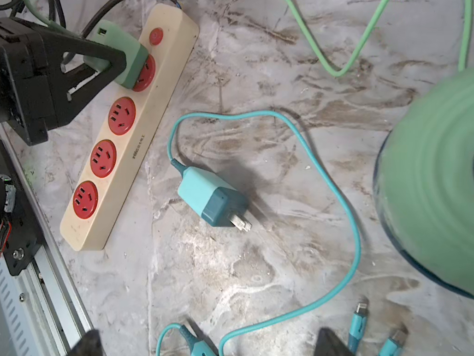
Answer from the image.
1. Were the green plug adapter @ 109,35 dragged directly away from the gripper, would it drift right or left in this view?
(A) right
(B) left
(B)
2. If a scanner read this picture from top to bottom, which of the teal adapter @ 213,198 or the power strip would get scanned first?
(A) the teal adapter
(B) the power strip
(B)
3. Which of the teal adapter @ 213,198 or the green plug adapter @ 109,35 would a right-to-left scan of the image pass over second?
(A) the teal adapter
(B) the green plug adapter
(B)
